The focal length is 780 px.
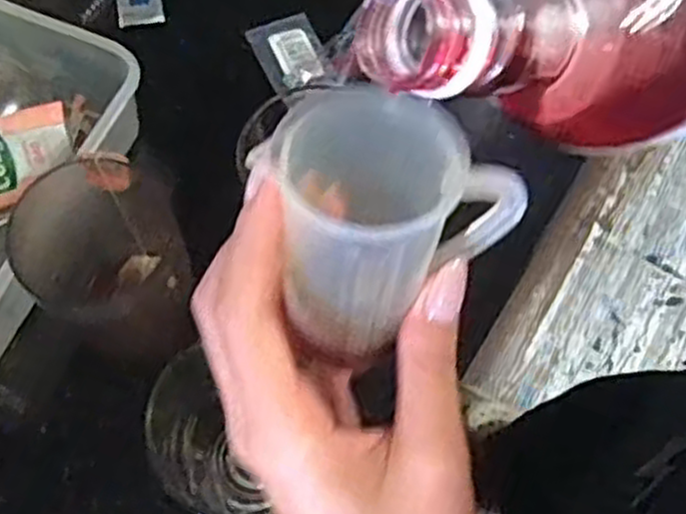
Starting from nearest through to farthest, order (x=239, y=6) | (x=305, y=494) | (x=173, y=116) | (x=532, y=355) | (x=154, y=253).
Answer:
(x=305, y=494)
(x=154, y=253)
(x=173, y=116)
(x=239, y=6)
(x=532, y=355)

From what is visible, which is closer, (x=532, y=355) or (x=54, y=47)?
(x=54, y=47)

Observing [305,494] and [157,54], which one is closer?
[305,494]

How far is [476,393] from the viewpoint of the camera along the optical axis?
1.34 m

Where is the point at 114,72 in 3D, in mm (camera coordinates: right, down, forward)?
(-164, -132, 549)

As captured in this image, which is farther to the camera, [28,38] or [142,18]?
[142,18]

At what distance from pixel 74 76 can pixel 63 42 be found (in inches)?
1.55

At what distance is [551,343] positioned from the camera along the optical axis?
141.0cm

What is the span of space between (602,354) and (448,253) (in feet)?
4.14

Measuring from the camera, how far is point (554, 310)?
1434 mm

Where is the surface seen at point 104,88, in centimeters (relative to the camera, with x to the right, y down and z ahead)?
(-18.0, -12.7, 57.6)

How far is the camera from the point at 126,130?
0.57 m

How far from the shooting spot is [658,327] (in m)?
1.43

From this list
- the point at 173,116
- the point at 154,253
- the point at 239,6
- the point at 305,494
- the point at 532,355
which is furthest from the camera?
the point at 532,355

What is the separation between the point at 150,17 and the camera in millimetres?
622

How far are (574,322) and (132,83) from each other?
1.09 m

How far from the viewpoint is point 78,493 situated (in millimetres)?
487

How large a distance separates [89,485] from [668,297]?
1222mm

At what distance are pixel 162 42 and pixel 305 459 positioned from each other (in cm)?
47.5

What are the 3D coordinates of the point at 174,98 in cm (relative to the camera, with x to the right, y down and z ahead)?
(-13.1, -12.3, 59.7)

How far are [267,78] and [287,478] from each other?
442mm

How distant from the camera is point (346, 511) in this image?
0.23 m

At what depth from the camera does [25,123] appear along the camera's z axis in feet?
1.66
